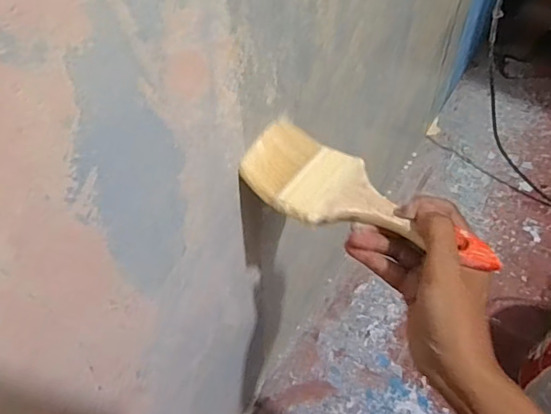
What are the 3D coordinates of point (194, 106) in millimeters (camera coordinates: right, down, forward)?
(-50, -62, 307)

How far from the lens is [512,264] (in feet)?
2.873

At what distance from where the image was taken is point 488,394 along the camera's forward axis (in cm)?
31.0

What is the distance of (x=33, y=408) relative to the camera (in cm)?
29.5

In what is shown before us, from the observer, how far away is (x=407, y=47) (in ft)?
2.236

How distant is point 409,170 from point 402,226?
27.17 inches

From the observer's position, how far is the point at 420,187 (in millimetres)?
994

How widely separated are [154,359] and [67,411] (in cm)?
9.3

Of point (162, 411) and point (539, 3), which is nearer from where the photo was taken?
point (162, 411)

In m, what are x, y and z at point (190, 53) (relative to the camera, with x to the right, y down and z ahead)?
(-0.048, -0.086, 0.282)

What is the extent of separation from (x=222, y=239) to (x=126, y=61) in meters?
0.213

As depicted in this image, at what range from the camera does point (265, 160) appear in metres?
0.401

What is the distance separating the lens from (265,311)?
0.632m

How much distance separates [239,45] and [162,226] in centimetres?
13.0

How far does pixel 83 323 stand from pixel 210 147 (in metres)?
0.140

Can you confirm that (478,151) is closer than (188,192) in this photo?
No

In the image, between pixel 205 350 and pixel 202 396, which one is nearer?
pixel 205 350

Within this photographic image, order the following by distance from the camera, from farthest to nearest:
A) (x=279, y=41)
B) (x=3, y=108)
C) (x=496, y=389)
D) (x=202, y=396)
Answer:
(x=202, y=396) > (x=279, y=41) > (x=496, y=389) > (x=3, y=108)

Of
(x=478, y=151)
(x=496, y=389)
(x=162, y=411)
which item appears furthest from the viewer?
(x=478, y=151)

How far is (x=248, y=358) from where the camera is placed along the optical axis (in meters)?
0.655

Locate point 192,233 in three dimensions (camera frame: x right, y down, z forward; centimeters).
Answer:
(-6.3, 2.0, 37.7)

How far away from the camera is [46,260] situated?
0.253 metres

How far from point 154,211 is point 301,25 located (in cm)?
18.8
